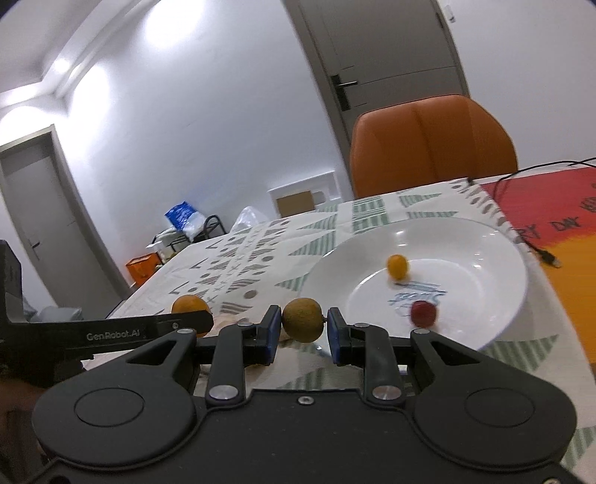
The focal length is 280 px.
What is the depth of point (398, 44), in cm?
123.4
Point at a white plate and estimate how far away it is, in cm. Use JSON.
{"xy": [466, 267], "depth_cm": 24.2}
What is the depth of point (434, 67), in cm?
125.2
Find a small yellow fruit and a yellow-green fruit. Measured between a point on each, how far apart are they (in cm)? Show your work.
Small yellow fruit: pixel (398, 266), depth ≈ 27.0 cm
Yellow-green fruit: pixel (301, 316), depth ≈ 12.8 cm
Offset in the image plane ≈ 9.6 cm
Depth offset = 27.0 − 12.8 = 14.2 cm
Total distance = √(offset in the image plane² + depth offset²) = √(9.6² + 14.2²) = 17.1 cm
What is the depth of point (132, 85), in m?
1.609
